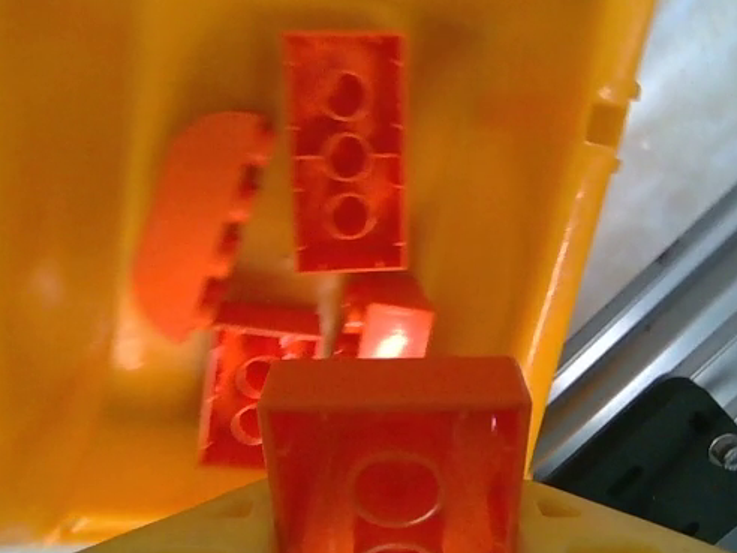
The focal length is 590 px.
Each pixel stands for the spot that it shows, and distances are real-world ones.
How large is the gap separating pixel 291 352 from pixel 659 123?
0.456 feet

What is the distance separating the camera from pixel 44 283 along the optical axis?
133mm

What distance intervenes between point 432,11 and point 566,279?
0.09 m

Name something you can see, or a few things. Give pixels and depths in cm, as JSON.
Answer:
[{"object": "orange-red brick", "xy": [394, 475], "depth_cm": 6.9}, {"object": "orange-yellow bin", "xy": [587, 147], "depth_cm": 11.3}]

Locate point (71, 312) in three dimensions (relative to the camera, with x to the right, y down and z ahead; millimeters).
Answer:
(-76, 9, 152)

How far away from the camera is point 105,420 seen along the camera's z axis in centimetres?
19.0

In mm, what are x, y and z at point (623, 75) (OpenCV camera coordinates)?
(48, -38, 109)

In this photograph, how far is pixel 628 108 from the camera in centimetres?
11.1

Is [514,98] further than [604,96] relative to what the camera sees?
Yes

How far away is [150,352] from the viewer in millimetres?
192

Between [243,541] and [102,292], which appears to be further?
[102,292]

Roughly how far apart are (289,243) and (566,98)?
9.6 centimetres

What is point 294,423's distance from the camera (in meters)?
0.07

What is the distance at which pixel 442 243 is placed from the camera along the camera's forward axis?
7.24 inches

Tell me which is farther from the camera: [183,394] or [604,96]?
[183,394]

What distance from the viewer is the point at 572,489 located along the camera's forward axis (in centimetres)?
22.0

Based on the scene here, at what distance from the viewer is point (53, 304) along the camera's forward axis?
14.0cm

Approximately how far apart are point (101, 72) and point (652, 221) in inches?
6.82
